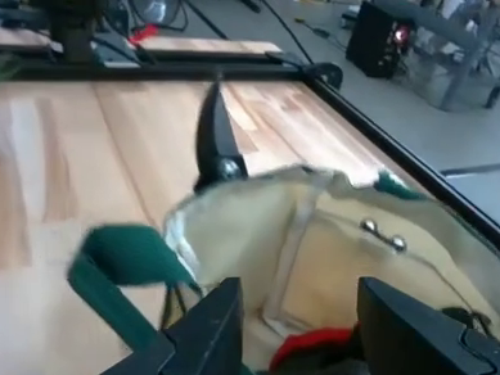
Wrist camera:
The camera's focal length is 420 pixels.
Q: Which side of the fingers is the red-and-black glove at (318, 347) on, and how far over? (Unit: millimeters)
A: Right 13mm.
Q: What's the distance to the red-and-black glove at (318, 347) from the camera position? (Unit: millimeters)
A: 202mm.
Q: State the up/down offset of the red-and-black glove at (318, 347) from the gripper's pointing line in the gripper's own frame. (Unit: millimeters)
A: Down 69mm.
